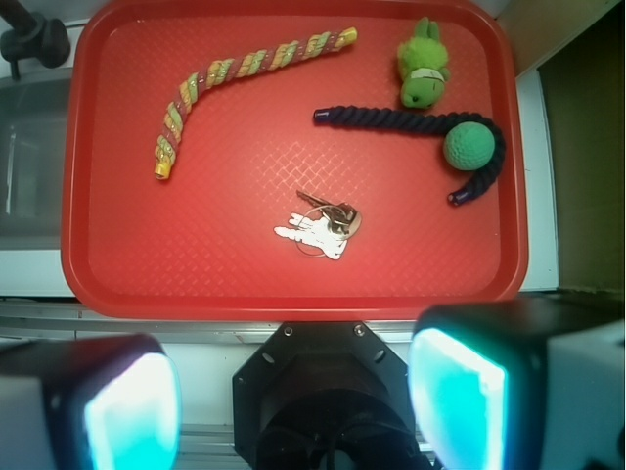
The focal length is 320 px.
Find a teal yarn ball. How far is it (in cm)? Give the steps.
Location: (469, 144)
Endpoints: (443, 146), (495, 146)
Apparent size = 495 − 443 = 52 px
Actual size ≈ 4.2 cm
Depth = focal length × actual size ÷ apparent size = 320 × 4.2 ÷ 52 = 25.8 cm
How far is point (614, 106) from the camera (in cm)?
22.9
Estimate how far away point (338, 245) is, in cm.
28.7
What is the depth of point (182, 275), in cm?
28.3
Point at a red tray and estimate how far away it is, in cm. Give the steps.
Location: (89, 244)
Endpoints: (66, 160), (522, 160)
Apparent size = 522 − 66 = 456 px
Actual size ≈ 40.9 cm
Depth = focal length × actual size ÷ apparent size = 320 × 40.9 ÷ 456 = 28.7 cm
